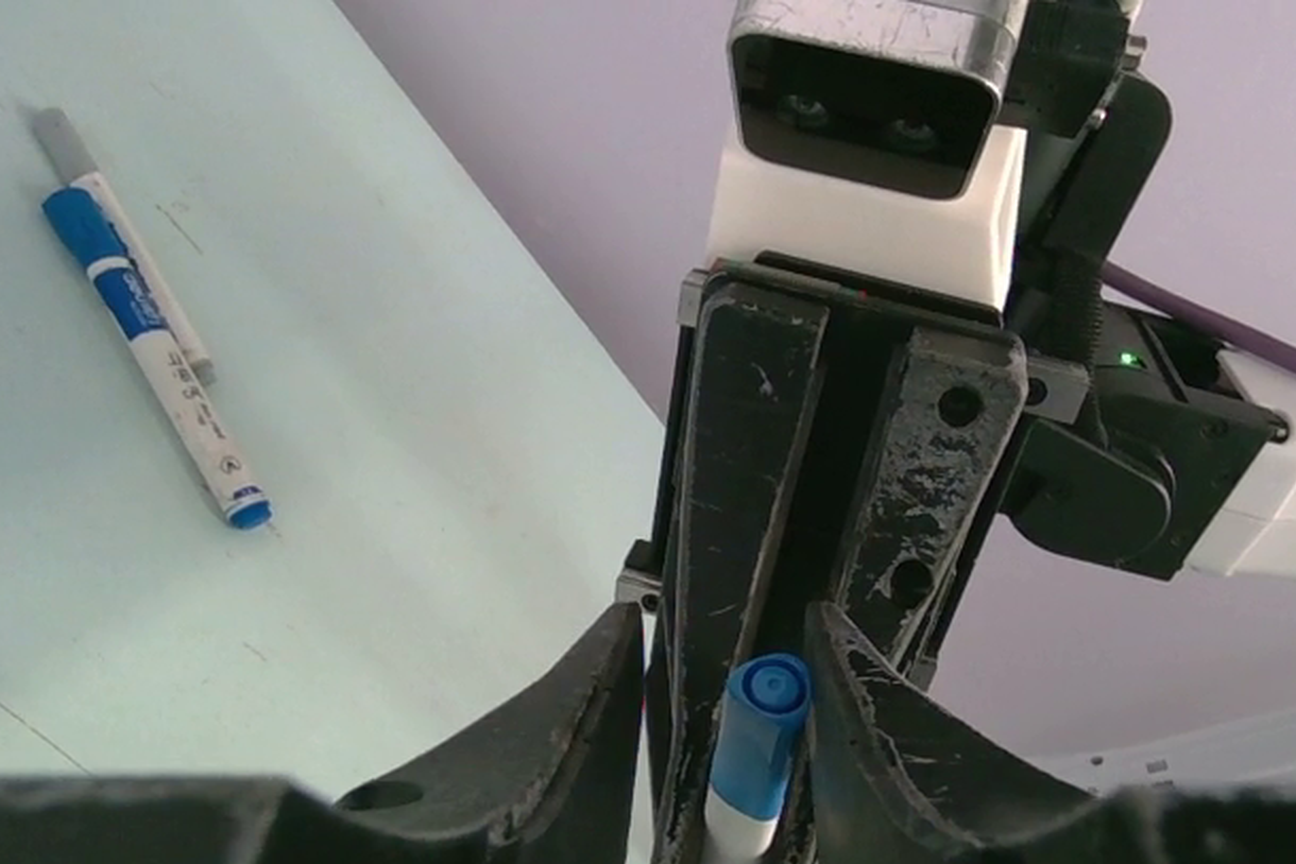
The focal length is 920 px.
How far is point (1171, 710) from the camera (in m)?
0.740
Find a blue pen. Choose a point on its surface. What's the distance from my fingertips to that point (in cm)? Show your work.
Where the fingertips would meet: pixel (722, 620), depth ≈ 14.9 cm
Blue pen: pixel (71, 211), depth ≈ 33.8 cm
Forward = object depth − fingertip depth = 33.8 − 14.9 = 18.9 cm
Right of the fingertips ≈ -24.7 cm
Down from the fingertips ≈ -13.0 cm
Straight-line distance = √(forward² + right² + down²) = √(18.9² + (-24.7)² + (-13.0)²) = 33.7 cm
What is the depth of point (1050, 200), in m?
0.223
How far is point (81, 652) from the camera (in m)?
0.280
